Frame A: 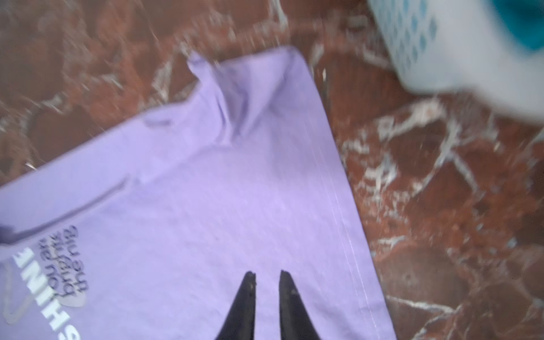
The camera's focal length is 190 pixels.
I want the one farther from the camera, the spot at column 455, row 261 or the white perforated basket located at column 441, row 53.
spot at column 455, row 261
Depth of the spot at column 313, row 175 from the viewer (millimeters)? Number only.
172
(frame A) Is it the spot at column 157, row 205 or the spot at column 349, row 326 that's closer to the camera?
spot at column 349, row 326
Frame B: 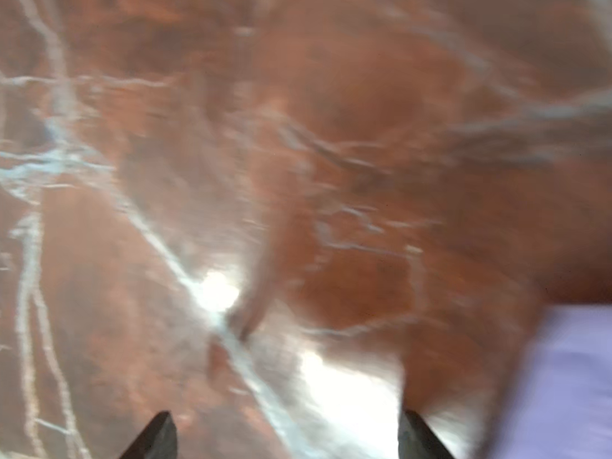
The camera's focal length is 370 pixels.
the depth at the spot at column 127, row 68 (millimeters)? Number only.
87
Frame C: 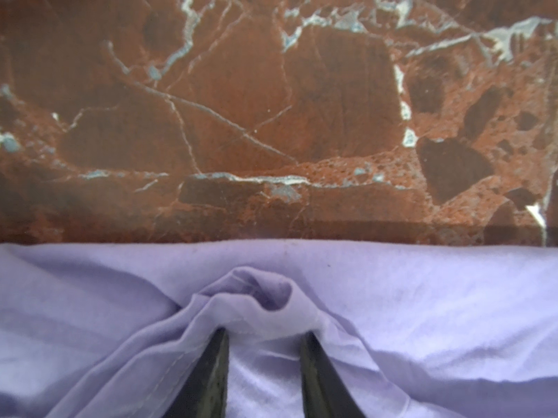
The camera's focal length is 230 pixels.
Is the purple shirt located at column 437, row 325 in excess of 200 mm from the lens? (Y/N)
N
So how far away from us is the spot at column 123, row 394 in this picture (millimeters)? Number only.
83
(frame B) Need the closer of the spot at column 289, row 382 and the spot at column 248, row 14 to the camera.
spot at column 248, row 14
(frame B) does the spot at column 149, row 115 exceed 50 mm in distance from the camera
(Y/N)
Y
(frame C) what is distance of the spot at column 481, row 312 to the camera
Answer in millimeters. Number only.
101
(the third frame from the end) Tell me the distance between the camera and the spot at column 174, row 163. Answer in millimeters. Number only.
197
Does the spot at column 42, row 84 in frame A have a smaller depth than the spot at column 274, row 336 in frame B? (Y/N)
N
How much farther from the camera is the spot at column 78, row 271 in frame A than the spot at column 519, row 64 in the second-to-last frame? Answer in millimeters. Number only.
150
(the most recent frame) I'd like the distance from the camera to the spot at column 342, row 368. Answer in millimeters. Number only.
98
